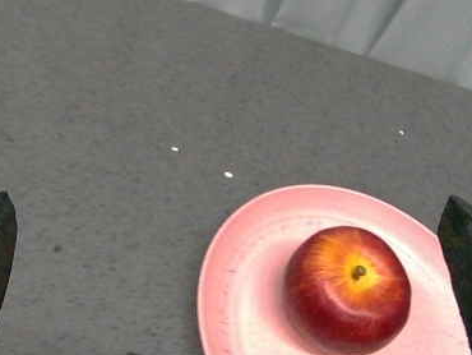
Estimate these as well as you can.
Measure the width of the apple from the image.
Close to 7.5 centimetres.

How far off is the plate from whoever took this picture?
It's about 34.4 centimetres away.

